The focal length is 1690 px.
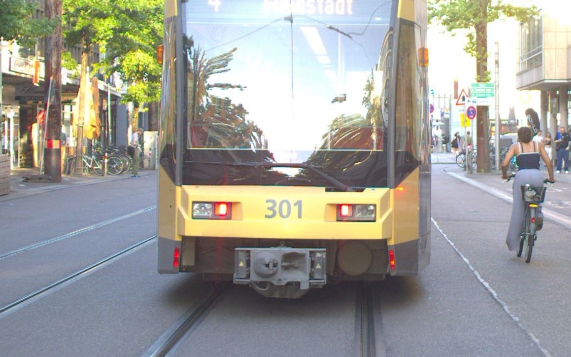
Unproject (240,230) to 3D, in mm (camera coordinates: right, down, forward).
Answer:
(-362, 416, 13732)

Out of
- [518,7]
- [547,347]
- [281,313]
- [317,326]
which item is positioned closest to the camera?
[547,347]

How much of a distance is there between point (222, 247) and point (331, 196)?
144 centimetres

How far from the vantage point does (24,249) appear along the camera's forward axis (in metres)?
22.7

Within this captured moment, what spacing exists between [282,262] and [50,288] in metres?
4.29

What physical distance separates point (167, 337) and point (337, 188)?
2046 mm

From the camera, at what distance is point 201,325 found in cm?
1350

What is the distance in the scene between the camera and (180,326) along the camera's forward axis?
13.7 m

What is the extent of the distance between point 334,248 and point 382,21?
196 cm

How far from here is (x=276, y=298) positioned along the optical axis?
13848 millimetres

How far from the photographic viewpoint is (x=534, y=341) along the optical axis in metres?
12.8

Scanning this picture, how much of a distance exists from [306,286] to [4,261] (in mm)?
7868

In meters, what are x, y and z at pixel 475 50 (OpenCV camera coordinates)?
(8.13, -5.44, 72.13)

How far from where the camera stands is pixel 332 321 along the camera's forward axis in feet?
45.8

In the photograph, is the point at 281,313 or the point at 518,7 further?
the point at 518,7

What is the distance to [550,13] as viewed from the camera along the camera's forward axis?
70.7 metres

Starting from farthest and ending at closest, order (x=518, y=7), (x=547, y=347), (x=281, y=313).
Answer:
1. (x=518, y=7)
2. (x=281, y=313)
3. (x=547, y=347)

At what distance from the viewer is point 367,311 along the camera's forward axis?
14534 mm

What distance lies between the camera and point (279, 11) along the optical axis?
14431 millimetres

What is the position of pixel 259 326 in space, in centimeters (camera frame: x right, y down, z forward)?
(-20, 117, 1348)

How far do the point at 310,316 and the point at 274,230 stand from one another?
3.31 feet

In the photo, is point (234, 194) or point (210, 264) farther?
point (210, 264)
